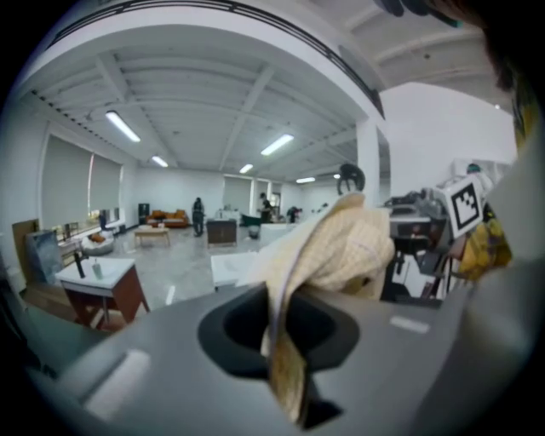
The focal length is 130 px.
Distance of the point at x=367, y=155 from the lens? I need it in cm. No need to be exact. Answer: 147
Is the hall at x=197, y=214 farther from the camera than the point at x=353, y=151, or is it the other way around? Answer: hall at x=197, y=214
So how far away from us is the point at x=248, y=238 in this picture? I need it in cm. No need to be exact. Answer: 430
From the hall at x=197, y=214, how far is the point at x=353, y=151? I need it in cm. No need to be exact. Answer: 514
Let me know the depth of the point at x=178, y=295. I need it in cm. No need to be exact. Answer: 139
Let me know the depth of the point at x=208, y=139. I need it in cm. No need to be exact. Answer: 284
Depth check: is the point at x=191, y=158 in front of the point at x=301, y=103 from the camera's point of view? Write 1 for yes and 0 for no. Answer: 0
